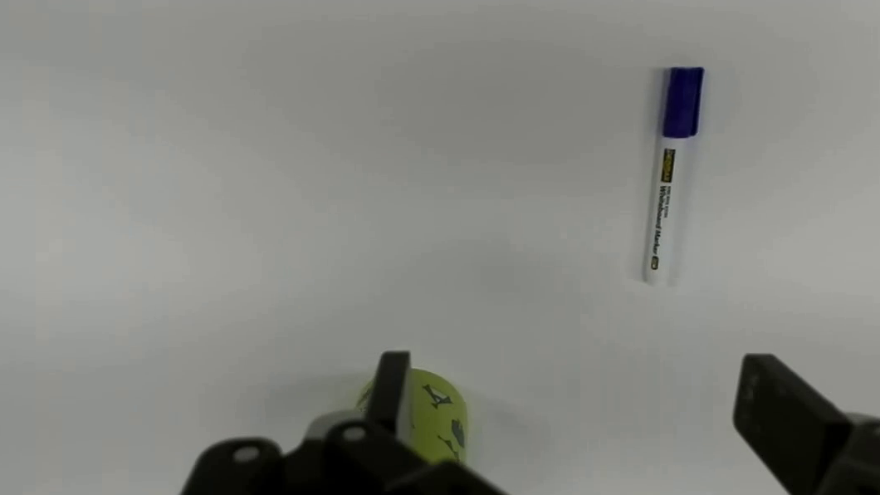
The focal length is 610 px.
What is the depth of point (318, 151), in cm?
37.5
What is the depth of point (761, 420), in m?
0.149
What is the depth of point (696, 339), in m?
0.419
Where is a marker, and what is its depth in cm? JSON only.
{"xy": [683, 77], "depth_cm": 34.3}
